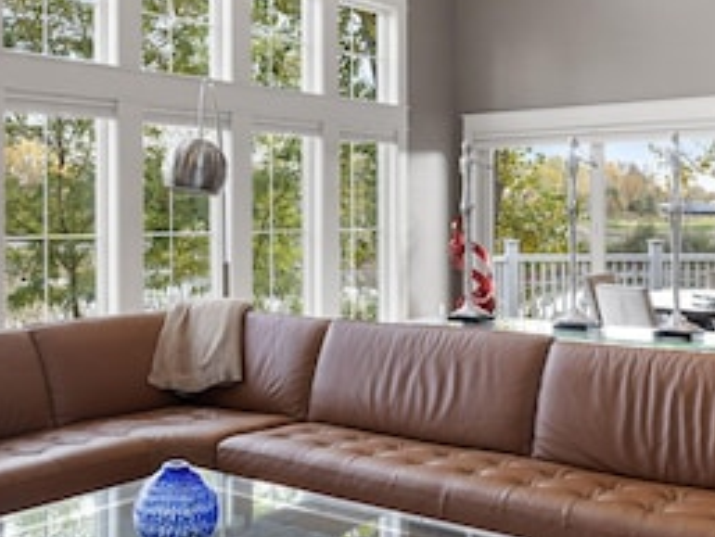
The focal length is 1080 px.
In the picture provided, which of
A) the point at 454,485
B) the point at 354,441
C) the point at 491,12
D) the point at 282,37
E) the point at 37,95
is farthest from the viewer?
the point at 491,12

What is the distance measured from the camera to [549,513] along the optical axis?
3138mm

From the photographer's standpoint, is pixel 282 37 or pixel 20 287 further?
pixel 282 37

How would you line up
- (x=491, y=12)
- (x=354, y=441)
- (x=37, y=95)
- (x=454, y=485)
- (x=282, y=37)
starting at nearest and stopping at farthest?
(x=454, y=485), (x=354, y=441), (x=37, y=95), (x=282, y=37), (x=491, y=12)

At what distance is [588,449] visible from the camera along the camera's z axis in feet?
12.0

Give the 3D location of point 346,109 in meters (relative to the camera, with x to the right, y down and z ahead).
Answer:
(-0.09, -1.21, 8.17)

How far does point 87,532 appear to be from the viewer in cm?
286

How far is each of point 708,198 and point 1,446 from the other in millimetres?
6029

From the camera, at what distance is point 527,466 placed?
143 inches

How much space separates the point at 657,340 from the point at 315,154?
3848 mm

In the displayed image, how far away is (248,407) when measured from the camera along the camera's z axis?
4602 millimetres

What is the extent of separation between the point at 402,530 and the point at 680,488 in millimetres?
998

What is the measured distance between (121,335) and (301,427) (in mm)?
933

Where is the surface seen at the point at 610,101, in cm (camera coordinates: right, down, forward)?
(197, -131, 854)

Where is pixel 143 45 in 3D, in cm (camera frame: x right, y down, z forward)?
(-134, -138, 658)

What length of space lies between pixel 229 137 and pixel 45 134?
58.9 inches

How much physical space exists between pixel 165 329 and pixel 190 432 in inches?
33.7

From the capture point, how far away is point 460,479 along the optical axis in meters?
3.40

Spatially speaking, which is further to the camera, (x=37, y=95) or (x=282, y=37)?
(x=282, y=37)

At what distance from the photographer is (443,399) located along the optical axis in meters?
4.04

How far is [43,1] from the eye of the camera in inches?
234

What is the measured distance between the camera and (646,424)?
139 inches

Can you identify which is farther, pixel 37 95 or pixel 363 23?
pixel 363 23
